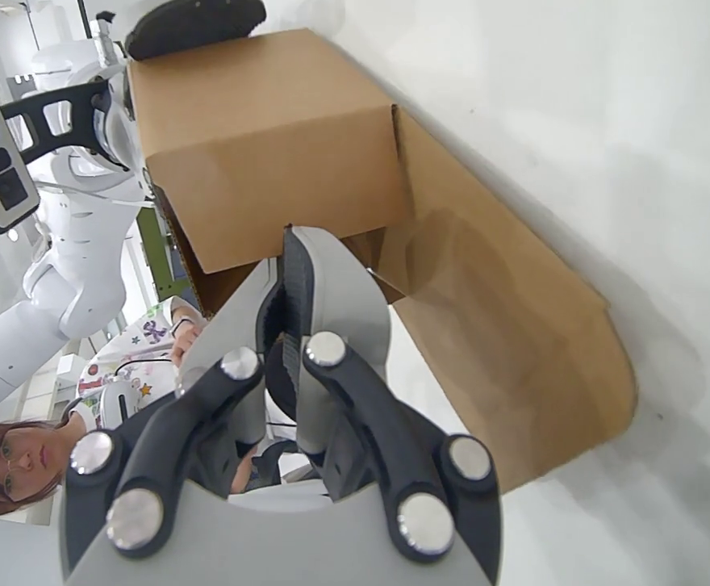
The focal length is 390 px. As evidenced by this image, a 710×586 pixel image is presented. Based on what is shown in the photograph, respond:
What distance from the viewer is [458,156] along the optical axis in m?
0.11

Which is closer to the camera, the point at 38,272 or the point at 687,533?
the point at 687,533

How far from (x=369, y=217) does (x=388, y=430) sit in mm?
80

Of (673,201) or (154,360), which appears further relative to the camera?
(154,360)

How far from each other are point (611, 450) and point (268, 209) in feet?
0.36

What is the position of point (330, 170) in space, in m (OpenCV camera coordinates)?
(-0.008, -0.039, 0.120)

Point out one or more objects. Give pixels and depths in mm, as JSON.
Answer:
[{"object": "carton", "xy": [269, 141], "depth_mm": 108}]

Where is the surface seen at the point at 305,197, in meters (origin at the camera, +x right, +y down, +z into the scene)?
(-0.017, -0.031, 0.122)

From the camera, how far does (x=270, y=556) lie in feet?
0.18

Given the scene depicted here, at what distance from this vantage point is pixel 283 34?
0.487ft

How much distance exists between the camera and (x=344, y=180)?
0.404 feet

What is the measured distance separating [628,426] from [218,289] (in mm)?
133

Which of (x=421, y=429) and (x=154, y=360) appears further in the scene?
(x=154, y=360)

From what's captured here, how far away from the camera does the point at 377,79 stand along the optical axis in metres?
0.13

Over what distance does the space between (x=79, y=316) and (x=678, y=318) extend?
21.85 inches

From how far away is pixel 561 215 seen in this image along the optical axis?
0.09 m

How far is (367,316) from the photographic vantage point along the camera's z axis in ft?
0.32

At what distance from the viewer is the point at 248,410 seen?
3.27 inches
